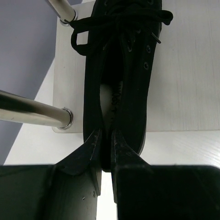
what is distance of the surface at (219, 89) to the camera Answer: 20.3 cm
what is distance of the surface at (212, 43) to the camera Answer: 21.4 cm
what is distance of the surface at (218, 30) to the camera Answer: 21.4 cm
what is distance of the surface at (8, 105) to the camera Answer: 15.1 cm
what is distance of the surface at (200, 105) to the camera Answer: 20.6 cm
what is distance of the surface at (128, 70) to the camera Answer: 16.8 cm
